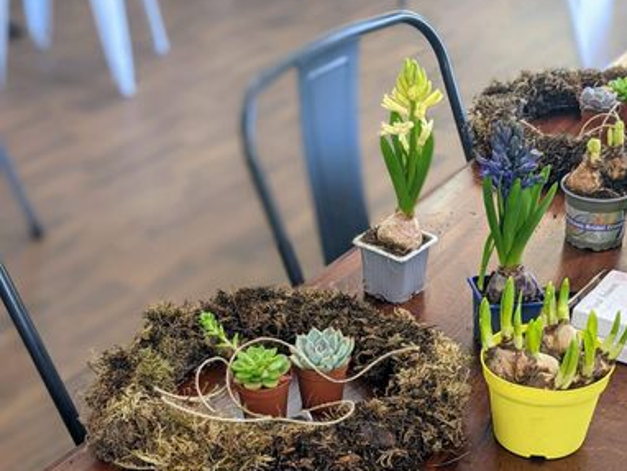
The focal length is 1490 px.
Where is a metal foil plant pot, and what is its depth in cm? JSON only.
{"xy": [394, 269], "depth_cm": 148.4}
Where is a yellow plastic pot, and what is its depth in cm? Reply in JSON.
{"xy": [540, 416], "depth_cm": 126.2}
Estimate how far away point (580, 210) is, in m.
1.565
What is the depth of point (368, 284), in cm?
152.8
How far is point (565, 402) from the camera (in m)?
1.254
